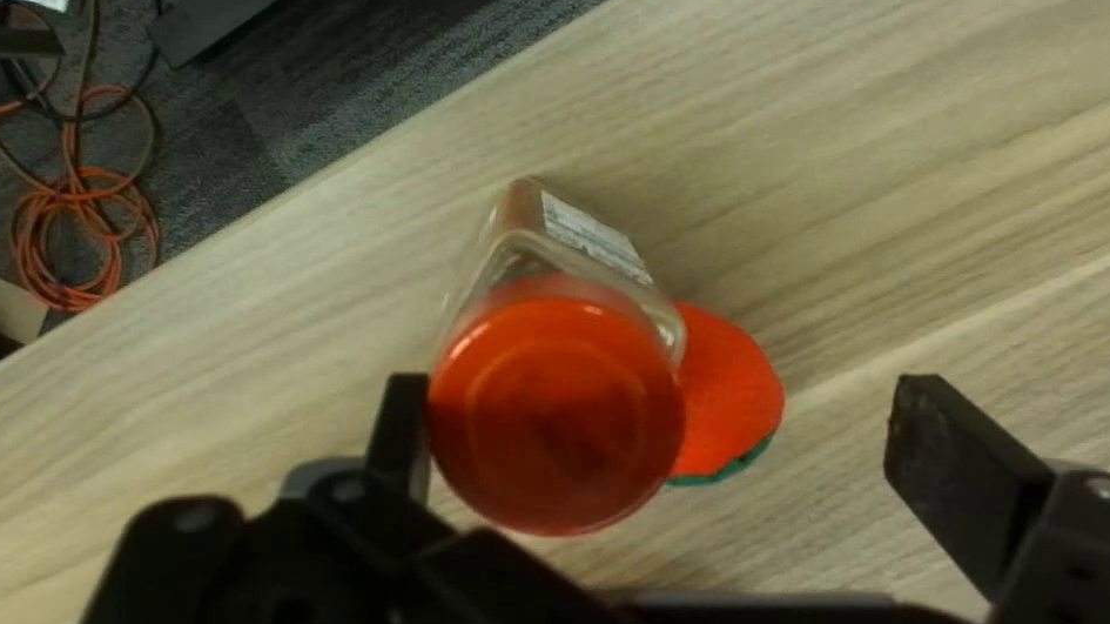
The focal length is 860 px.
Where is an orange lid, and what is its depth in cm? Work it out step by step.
Position in the image: (557, 404)
Edges: (440, 463), (664, 351)
Apparent span = √((664 - 440)² + (463 - 351)²) = 250 px
Actual span ≈ 4.2 cm
Distance from the camera = focal length × actual span / apparent span = 860 × 4.2 / 250 = 14.4 cm
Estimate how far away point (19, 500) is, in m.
0.275
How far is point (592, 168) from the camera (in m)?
0.238
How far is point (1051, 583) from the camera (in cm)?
9.0
